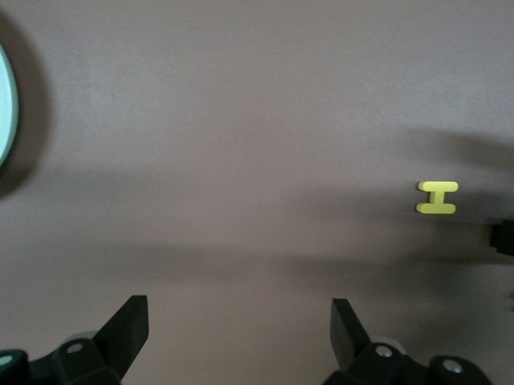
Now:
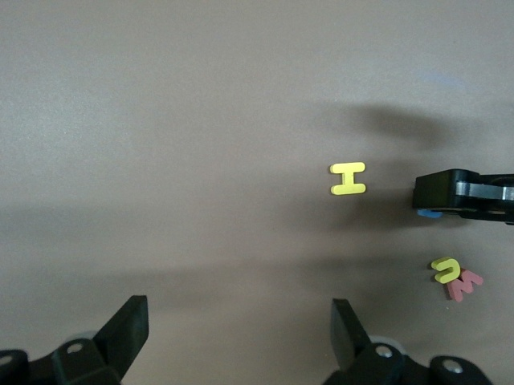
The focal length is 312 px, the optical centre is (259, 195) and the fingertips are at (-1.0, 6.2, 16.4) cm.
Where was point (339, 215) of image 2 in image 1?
[421, 233]
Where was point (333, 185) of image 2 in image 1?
[419, 203]
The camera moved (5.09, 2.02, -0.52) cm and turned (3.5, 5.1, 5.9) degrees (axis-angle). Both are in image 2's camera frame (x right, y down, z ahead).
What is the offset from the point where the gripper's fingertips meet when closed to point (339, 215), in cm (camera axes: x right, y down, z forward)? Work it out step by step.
Match in image 1: (421, 233)
Lens distortion: small
With the camera's turn undone = (421, 233) rotated by (-3.5, -5.1, -5.9) degrees = (392, 236)
Shift in x = 392 - 339 = 53 px
Pixels from centre = 392 - 259 = 133 px
Depth = (focal length * move right - pixels from centre * move ahead) / shift = (312 * 5.09 - 133 * (-0.52)) / 53 = (1588.08 - (-69.16)) / 53 = 1657.24 / 53 = 31.3 cm
Right of the camera = (x - centre x) * depth / focal length = (339 - 259) * 31.3 / 312 = 8.0 cm
Down from the camera = (y - centre y) * depth / focal length = (215 - 195) * 31.3 / 312 = 2.0 cm
Offset = (right, down, depth) - fingertips = (8.0, 2.0, 31.3) - (-1.0, 6.2, 16.4) = (9.0, -4.2, 14.9) cm
Would the fingertips close on that exact spot? no
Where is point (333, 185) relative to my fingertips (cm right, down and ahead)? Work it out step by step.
Match in image 1: (419, 203)
Lens distortion: small
With the camera's turn undone = (419, 203) rotated by (-3.5, -5.1, -5.9) degrees = (387, 207)
Shift in x = 387 - 333 = 54 px
Pixels from centre = 387 - 259 = 128 px
Depth = (focal length * move right - pixels from centre * move ahead) / shift = (312 * 5.09 - 128 * (-0.52)) / 54 = (1588.08 - (-66.56)) / 54 = 1654.64 / 54 = 30.6 cm
Right of the camera = (x - centre x) * depth / focal length = (333 - 259) * 30.6 / 312 = 7.3 cm
Down from the camera = (y - centre y) * depth / focal length = (185 - 195) * 30.6 / 312 = -1.0 cm
Offset = (right, down, depth) - fingertips = (7.3, -1.0, 30.6) - (-1.0, 6.2, 16.4) = (8.3, -7.2, 14.2) cm
Would the fingertips close on that exact spot? no
